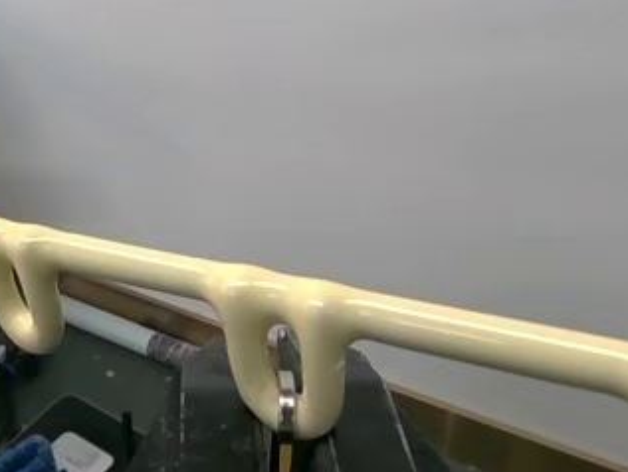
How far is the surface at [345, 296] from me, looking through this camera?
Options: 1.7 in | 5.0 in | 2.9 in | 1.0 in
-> 2.9 in
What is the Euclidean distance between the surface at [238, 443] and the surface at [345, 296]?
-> 0.7 in
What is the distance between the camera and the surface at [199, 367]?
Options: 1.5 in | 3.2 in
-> 3.2 in
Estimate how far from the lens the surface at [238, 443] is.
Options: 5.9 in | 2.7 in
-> 2.7 in
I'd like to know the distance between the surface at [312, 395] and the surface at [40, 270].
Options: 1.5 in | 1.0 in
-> 1.5 in
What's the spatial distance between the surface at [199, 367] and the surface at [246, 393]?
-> 0.3 in
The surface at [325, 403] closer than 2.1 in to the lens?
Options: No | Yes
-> No
